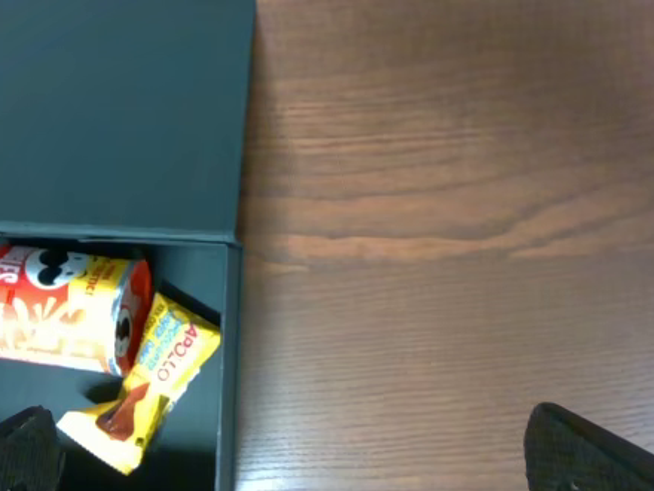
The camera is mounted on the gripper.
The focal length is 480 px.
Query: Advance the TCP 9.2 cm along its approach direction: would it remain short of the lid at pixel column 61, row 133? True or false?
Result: True
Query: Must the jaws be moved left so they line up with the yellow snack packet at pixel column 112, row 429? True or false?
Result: True
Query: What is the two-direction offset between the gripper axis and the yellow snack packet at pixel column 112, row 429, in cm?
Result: Left: 10.7 cm and down: 14.4 cm
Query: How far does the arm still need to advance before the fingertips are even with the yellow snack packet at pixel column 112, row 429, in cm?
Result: 15.5 cm
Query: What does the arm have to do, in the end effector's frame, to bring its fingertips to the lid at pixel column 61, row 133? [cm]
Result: Left: 12.6 cm, up: 2.7 cm and forward: 20.2 cm
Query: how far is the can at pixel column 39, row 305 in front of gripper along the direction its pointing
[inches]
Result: 5.9 in
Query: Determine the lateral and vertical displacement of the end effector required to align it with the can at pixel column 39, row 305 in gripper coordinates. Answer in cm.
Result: Left: 13.1 cm and down: 5.4 cm
